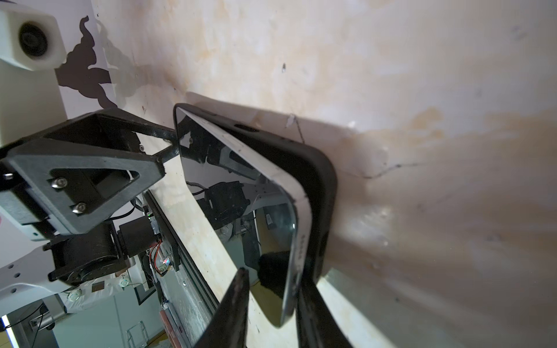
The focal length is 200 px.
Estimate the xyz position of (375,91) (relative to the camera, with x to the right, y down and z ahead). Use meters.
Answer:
(0.032, -0.021, 0.059)

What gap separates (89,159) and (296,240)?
146 millimetres

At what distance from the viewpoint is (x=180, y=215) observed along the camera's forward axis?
281mm

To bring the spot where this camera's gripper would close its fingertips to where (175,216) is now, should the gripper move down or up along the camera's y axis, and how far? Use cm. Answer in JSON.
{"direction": "down", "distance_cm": 2.6}

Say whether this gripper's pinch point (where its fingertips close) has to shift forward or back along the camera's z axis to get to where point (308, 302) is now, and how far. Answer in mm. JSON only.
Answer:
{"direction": "back", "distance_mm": 25}

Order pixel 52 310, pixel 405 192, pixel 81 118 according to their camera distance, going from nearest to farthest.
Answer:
pixel 405 192
pixel 81 118
pixel 52 310

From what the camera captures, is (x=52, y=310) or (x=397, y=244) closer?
(x=397, y=244)

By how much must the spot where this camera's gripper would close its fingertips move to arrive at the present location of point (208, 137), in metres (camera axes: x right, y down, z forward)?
(-0.034, -0.065, 0.015)

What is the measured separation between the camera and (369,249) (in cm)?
7.5

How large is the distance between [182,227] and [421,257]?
302mm

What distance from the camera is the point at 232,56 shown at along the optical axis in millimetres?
106

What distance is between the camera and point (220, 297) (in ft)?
0.771

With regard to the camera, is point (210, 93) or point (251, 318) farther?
point (251, 318)

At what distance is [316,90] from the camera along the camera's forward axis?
0.242 ft

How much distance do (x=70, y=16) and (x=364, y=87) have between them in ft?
2.243

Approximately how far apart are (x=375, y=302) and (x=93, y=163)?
0.176 m

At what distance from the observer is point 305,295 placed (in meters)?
0.073

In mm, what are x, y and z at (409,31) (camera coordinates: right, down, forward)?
(36, -32, 50)

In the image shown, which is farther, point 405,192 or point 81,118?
point 81,118

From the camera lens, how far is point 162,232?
36.6 cm

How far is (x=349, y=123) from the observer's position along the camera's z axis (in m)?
0.068

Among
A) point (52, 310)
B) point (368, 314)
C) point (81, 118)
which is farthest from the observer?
point (52, 310)

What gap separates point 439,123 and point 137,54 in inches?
12.39

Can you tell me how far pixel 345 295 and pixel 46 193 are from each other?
18.9cm

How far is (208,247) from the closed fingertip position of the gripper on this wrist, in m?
0.150

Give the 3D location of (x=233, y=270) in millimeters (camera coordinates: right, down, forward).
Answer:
(-34, 92, 182)

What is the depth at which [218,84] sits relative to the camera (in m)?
0.123
